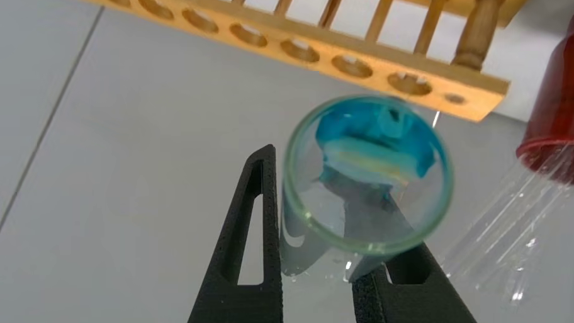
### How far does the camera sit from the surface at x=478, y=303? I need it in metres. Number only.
0.38

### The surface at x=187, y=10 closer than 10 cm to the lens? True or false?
false

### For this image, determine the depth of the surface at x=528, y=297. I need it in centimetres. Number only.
38

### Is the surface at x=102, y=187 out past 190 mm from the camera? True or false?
true

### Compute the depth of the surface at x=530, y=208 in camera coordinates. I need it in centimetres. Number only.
39

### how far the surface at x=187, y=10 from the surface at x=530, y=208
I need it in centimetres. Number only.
35

